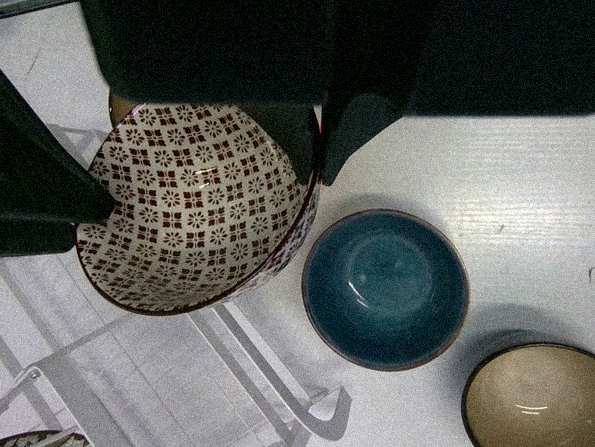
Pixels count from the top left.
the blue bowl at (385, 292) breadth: 13.9 cm
